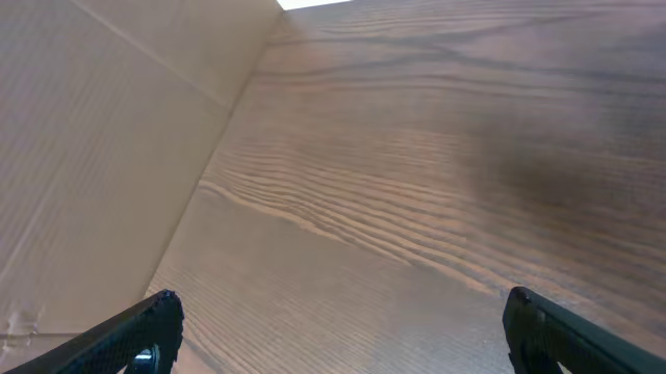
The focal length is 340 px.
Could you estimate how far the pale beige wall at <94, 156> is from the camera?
~43.1 cm.
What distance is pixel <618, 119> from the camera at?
~28.2 cm.
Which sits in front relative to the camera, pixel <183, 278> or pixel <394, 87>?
Pixel <394, 87>.
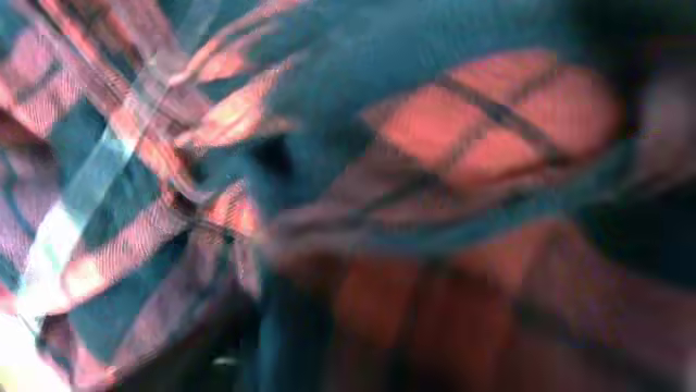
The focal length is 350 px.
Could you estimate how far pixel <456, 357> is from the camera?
~7.2 cm.
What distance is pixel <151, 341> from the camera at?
~12.1 cm.
